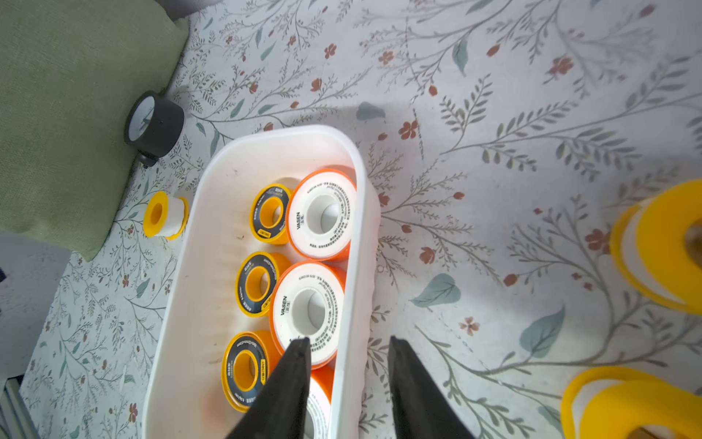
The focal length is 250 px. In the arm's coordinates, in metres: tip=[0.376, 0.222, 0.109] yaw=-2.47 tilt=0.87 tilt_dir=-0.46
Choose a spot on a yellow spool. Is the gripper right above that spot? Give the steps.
Yellow spool: at (622, 412)
Going straight down, the gripper lands at: (409, 329)
Offset right in the image ≈ 0.098 m
Offset up in the image ≈ -0.024 m
Image right, in the arm's axes = (cos(yaw), sin(yaw)) = (cos(-2.47), sin(-2.47)) = (-0.783, -0.622)
Image up, in the arm's axes = (-sin(yaw), cos(yaw)) = (0.622, -0.783)
Move = offset right × image right + offset up × image up = 0.098 × (-0.783, -0.622) + (-0.024) × (0.622, -0.783) = (-0.092, -0.042) m
New position = tip + move = (0.376, 0.222) + (-0.092, -0.042) = (0.284, 0.180) m
Length of the move = √((-0.092)² + (-0.042)²) = 0.101 m
Lined up (within 0.02 m)? 0.101 ≥ 0.02, so no
